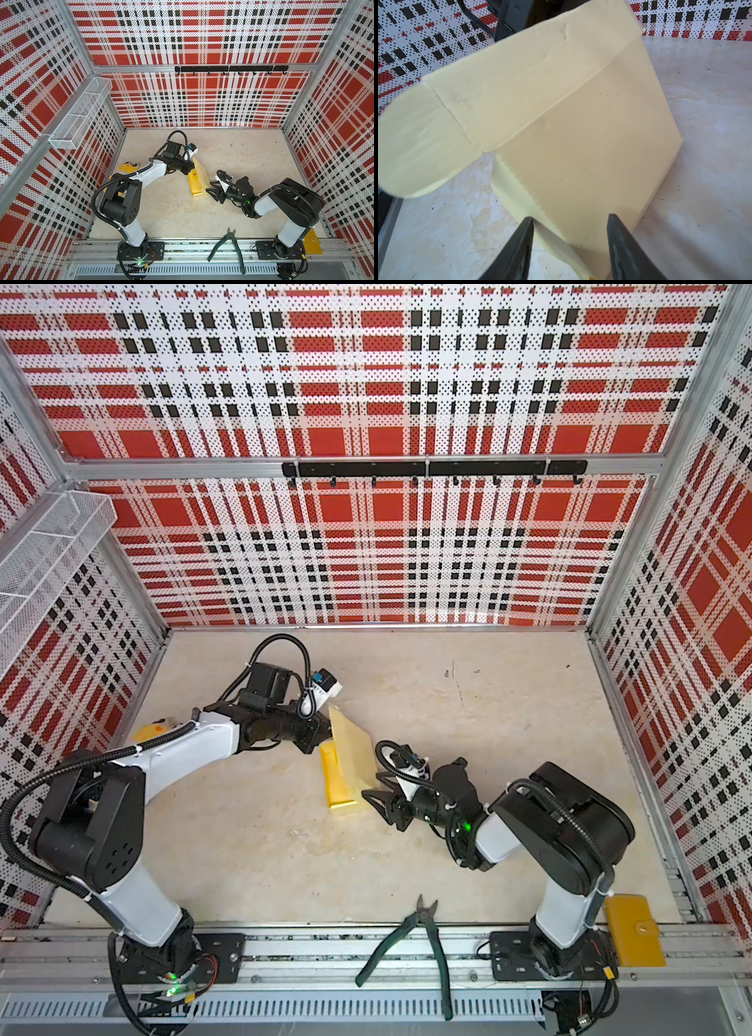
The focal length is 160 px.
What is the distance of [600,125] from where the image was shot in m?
0.11

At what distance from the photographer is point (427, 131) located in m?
0.06

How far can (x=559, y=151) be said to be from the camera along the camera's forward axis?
3.66 inches

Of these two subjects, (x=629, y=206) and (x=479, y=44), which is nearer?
(x=629, y=206)

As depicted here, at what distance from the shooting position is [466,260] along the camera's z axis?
17.7cm

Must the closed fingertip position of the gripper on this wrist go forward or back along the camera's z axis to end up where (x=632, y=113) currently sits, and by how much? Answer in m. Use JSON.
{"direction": "forward", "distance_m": 0.033}

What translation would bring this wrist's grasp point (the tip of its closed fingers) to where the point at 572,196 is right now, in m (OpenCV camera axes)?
(0.003, -0.016, 0.000)

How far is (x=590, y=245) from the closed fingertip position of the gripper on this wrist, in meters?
0.02

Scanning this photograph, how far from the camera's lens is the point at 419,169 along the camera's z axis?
6.3 centimetres

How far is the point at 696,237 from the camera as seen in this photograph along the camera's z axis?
13.4 centimetres

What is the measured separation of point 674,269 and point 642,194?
2.30 inches

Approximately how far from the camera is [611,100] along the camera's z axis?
11.7cm

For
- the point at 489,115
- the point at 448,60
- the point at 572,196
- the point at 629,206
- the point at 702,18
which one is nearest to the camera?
the point at 489,115

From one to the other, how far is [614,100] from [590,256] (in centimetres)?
10.1

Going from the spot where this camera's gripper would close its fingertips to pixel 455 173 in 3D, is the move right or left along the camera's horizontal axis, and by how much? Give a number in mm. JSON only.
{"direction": "left", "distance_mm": 48}

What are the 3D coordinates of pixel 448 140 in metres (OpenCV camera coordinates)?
(-0.049, 0.000, 0.068)

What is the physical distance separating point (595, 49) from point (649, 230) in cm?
15.6

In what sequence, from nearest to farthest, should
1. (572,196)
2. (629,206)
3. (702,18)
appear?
(572,196)
(629,206)
(702,18)

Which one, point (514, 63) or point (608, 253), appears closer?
point (514, 63)

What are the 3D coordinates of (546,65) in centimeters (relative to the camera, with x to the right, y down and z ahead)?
(-1.1, -4.1, 9.2)

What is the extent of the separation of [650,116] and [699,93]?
190mm

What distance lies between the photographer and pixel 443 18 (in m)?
0.46

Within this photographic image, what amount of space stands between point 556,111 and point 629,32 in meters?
0.10

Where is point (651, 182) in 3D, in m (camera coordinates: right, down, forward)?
(0.076, 0.035, 0.137)

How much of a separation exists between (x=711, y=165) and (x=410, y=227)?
0.40 m

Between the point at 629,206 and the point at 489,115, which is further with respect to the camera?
the point at 629,206

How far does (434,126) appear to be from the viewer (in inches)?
2.58
